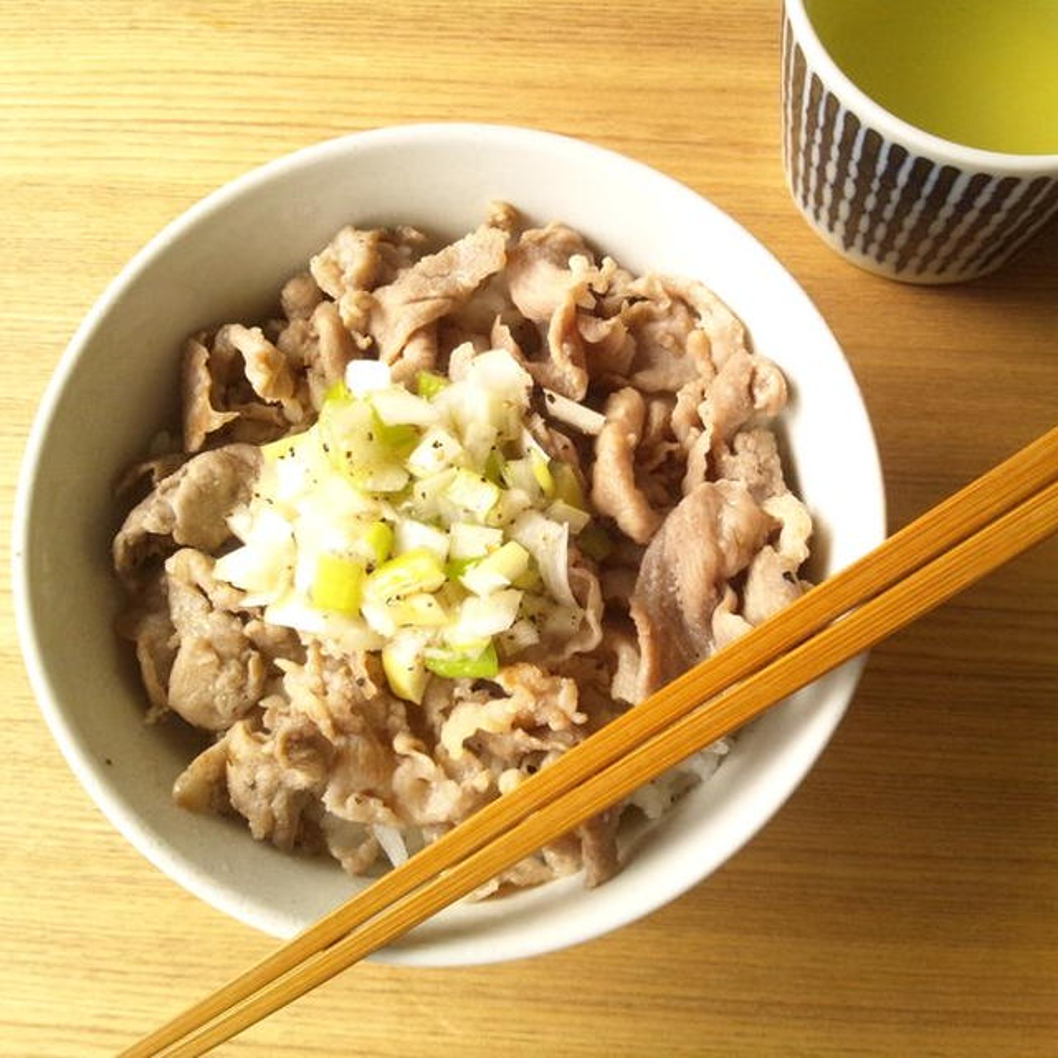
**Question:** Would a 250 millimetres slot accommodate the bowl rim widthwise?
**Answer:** Yes

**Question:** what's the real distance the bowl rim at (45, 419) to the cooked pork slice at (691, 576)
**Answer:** A string stretched from the bowl rim at (45, 419) to the cooked pork slice at (691, 576) would measure 115 millimetres.

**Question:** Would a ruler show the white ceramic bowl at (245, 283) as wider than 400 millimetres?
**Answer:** No

